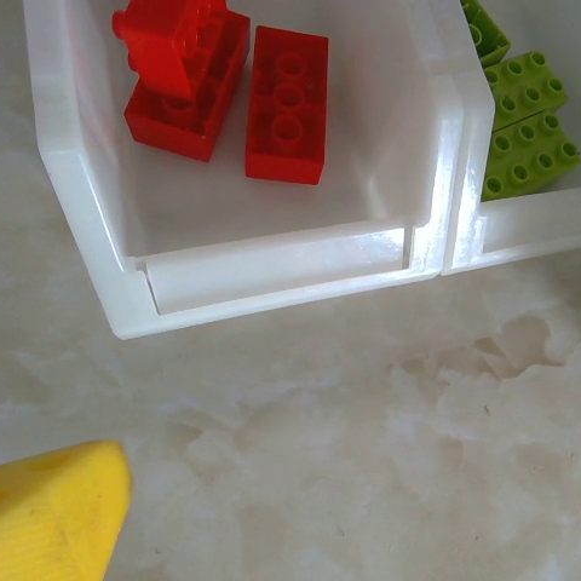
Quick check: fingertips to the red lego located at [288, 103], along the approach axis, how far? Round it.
0.15 m
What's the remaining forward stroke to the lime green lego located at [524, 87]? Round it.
0.18 m
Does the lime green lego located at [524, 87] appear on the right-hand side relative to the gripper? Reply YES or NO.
YES
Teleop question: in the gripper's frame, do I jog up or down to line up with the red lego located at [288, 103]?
up
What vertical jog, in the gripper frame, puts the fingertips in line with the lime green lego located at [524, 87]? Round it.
up 0.06 m
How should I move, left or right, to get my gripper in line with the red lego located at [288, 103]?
left
